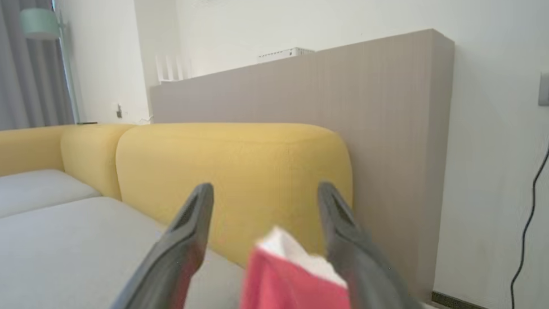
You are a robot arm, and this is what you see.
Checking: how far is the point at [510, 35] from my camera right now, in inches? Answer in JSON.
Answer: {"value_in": 29.5}
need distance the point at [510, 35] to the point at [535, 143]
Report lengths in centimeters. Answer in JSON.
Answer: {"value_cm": 29.9}
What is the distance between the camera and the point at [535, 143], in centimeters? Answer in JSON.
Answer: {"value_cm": 74.7}
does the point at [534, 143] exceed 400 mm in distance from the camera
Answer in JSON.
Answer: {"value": true}
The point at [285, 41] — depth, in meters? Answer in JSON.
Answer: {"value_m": 1.229}
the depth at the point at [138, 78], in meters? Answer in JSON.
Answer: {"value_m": 1.644}
